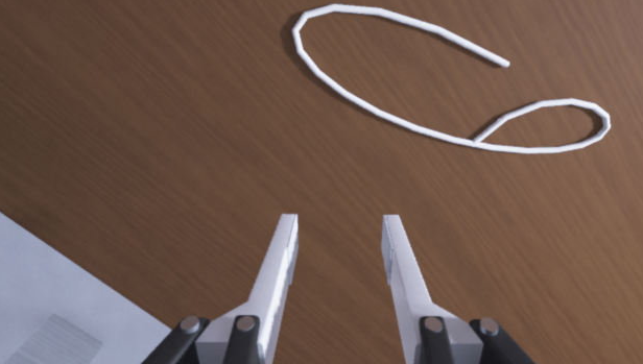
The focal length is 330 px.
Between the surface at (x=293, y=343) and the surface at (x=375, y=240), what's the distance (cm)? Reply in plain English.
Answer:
Straight-line distance, the surface at (x=293, y=343) to the surface at (x=375, y=240): 12.9 cm.
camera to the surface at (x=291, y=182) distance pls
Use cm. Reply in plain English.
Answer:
The surface at (x=291, y=182) appears at a camera distance of 23.1 cm.
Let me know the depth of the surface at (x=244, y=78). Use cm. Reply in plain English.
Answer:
In this image, the depth of the surface at (x=244, y=78) is roughly 20.0 cm.
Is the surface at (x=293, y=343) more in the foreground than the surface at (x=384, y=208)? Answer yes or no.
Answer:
No
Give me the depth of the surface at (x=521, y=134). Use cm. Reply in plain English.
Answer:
The camera depth at the surface at (x=521, y=134) is 20.8 cm.
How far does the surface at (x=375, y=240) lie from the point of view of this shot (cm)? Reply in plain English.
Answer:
The surface at (x=375, y=240) sits 25.1 cm from the camera.
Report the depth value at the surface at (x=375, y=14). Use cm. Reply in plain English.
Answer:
The depth of the surface at (x=375, y=14) is 17.7 cm.
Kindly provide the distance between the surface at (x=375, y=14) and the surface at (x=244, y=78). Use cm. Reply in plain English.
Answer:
The surface at (x=375, y=14) and the surface at (x=244, y=78) sit about 8.7 cm from each other.
